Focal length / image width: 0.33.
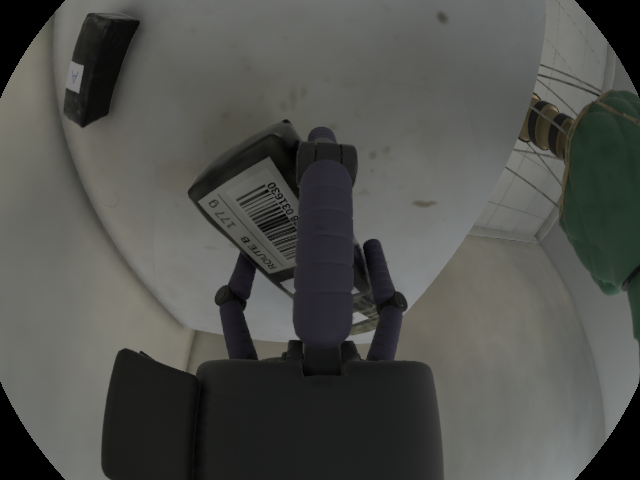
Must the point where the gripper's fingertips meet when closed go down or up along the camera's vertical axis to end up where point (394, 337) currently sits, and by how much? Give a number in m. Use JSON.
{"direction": "down", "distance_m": 0.063}

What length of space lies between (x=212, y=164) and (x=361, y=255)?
10.4cm

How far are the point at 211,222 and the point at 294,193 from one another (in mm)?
46

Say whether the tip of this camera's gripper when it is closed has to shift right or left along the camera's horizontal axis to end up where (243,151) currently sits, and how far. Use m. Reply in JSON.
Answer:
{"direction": "left", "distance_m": 0.027}

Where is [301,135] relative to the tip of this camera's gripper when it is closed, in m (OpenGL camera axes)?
(-0.013, 0.079, -0.039)

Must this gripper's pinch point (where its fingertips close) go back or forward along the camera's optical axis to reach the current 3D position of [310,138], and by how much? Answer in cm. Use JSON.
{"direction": "back", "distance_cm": 4.7}

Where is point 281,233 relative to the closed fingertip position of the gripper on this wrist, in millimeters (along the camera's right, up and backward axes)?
(-16, -10, 30)

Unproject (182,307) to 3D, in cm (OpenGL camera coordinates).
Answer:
(-33.7, -16.5, -42.2)

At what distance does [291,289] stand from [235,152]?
0.302 ft

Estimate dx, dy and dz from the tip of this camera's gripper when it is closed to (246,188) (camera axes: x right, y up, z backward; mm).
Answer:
(-28, 9, 48)

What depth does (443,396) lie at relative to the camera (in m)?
0.500

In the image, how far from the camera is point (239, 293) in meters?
0.113

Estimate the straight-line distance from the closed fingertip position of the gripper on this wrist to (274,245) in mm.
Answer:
36

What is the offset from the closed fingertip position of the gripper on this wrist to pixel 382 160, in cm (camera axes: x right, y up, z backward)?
(6.3, 6.3, -5.5)

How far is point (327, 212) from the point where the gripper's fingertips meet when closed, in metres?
0.085

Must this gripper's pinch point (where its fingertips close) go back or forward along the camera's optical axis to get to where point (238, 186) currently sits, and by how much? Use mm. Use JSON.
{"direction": "back", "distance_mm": 49}

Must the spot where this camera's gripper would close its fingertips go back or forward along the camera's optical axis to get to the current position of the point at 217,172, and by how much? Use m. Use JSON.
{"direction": "back", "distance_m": 0.051}

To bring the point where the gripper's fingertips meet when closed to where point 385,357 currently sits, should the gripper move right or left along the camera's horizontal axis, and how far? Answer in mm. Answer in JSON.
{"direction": "right", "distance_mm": 33}

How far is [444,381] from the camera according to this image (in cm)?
54.1

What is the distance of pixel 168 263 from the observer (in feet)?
0.981
